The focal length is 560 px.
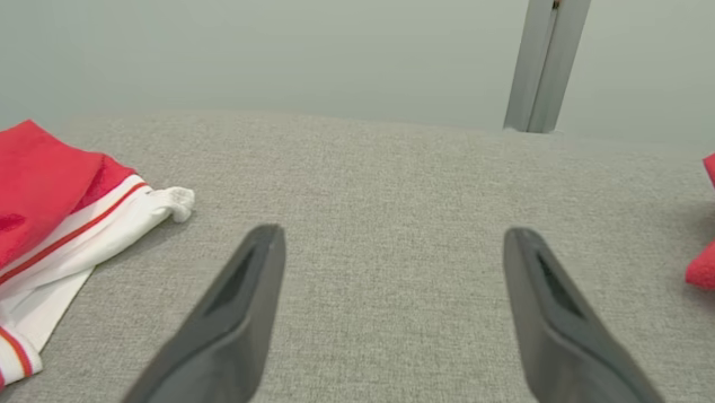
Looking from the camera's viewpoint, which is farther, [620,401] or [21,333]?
[21,333]

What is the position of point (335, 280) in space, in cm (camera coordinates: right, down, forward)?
(-1.1, 4.1, 28.3)

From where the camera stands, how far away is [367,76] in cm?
75.4

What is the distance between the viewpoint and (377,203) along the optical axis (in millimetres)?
346

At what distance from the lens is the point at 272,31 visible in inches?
28.65

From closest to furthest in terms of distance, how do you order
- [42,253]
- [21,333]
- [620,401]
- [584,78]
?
[620,401] < [21,333] < [42,253] < [584,78]

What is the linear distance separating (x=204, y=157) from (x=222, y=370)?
33.7 centimetres

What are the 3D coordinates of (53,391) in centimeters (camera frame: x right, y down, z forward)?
(-12.6, 7.8, 22.6)

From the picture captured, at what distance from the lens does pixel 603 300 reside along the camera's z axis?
0.910 ft

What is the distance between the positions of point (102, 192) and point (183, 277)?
0.241 feet

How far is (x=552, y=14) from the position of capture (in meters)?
0.704

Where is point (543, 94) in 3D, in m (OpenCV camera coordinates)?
(0.258, -0.149, 0.758)

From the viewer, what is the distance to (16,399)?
22.2cm

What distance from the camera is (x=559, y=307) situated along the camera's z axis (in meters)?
0.083

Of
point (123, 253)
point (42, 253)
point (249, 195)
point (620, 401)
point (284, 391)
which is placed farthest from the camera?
point (249, 195)

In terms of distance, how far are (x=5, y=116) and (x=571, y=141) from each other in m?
0.780

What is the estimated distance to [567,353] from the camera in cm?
7.5

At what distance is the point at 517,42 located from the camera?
0.719 m

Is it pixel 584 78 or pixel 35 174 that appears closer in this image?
pixel 35 174

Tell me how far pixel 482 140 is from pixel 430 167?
0.267 feet

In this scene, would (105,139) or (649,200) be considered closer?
(649,200)

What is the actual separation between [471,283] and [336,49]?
1.709 feet

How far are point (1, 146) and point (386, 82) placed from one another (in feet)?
1.732
